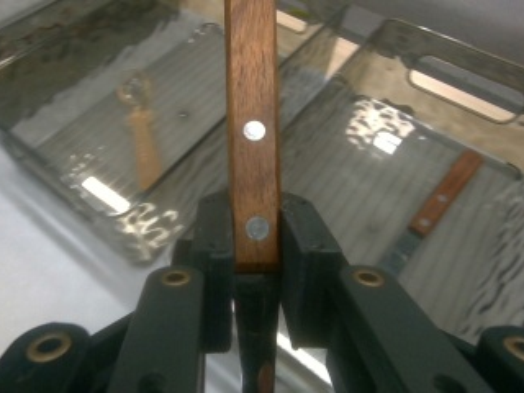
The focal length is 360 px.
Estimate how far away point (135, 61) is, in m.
0.342
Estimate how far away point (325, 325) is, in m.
0.072
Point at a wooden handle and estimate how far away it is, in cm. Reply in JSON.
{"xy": [246, 41], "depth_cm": 8.7}
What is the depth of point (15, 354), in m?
0.053
